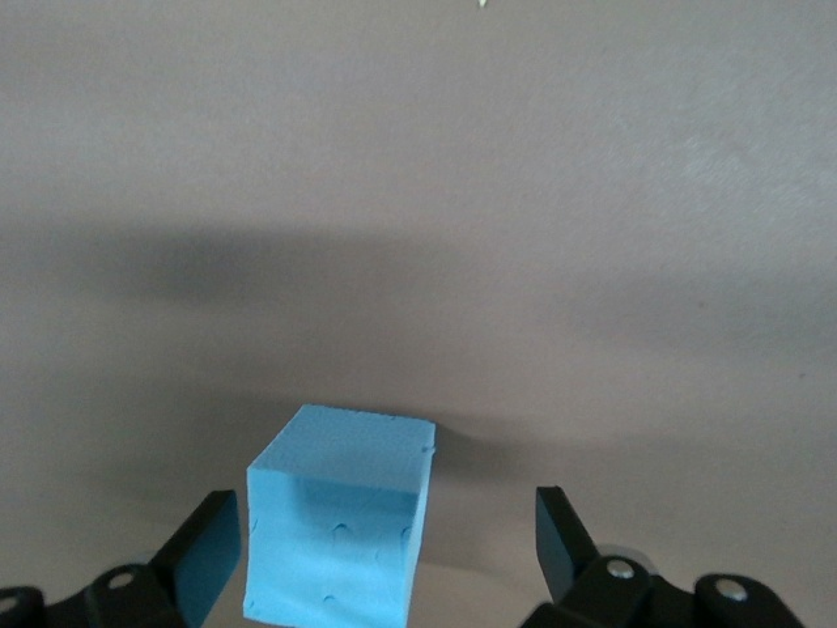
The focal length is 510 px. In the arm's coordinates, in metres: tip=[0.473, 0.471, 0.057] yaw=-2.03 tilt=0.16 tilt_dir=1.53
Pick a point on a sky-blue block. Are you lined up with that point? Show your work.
Sky-blue block: pixel (340, 523)
Spot straight below the gripper: (388, 500)
Gap right in the image: about -0.015 m
Gap up in the image: about -0.008 m
Image right, in the arm's axes = (cos(yaw), sin(yaw)) = (cos(-2.03), sin(-2.03)) = (-0.443, -0.896)
Image up, in the arm's axes = (-sin(yaw), cos(yaw)) = (0.896, -0.443)
Move = gap right * image right + gap up * image up = -0.015 * (-0.443, -0.896) + (-0.008) * (0.896, -0.443) = (-0.001, 0.017) m
Goal = tip + move = (0.473, 0.471) + (-0.001, 0.017) = (0.472, 0.488) m
Length of the move = sqrt((-0.001)^2 + 0.017^2) = 0.017 m
Lined up (within 0.02 m)? 0.017 < 0.02, so yes
